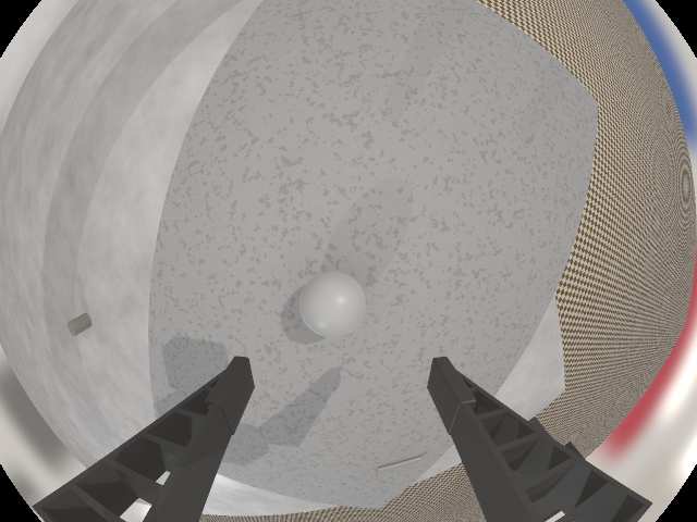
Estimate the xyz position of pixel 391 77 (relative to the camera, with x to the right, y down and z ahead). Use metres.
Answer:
(0.029, -0.125, 0.137)

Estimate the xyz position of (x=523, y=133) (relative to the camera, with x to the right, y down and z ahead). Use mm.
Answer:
(138, -101, 146)

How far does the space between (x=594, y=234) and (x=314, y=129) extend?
1.526m

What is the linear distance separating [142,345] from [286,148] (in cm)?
22.4

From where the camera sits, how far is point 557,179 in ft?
0.505

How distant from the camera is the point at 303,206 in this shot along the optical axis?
0.155 meters

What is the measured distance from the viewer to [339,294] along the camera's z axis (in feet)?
0.430

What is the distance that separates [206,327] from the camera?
0.171 metres

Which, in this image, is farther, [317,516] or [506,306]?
[317,516]

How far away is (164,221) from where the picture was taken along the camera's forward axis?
0.501ft

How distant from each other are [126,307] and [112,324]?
1.64 inches

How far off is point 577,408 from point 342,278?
8.192ft

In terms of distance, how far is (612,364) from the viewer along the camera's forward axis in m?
1.128

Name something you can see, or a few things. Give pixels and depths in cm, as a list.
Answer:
- cap [80,324]: 15.1 cm

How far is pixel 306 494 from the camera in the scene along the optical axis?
0.752 ft

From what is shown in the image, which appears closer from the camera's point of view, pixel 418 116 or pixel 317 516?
pixel 418 116

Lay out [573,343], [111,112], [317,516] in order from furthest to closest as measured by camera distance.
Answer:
[317,516], [573,343], [111,112]

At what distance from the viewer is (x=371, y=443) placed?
203 mm
